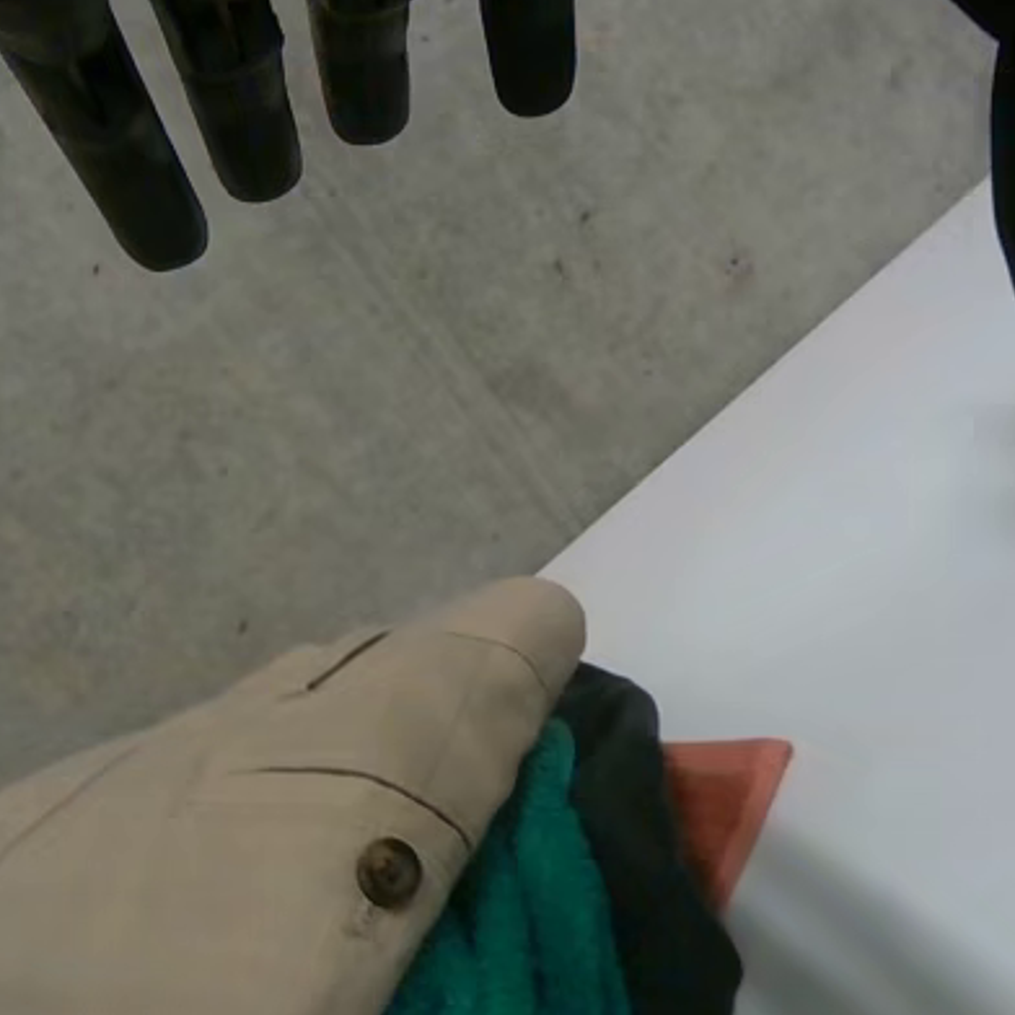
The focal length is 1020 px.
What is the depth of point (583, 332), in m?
0.697
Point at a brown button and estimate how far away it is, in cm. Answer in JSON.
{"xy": [389, 868], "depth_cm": 23.2}
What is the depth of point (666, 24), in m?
0.703
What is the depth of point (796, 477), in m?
0.544
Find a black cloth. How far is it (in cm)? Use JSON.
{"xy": [682, 972], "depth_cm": 27.0}
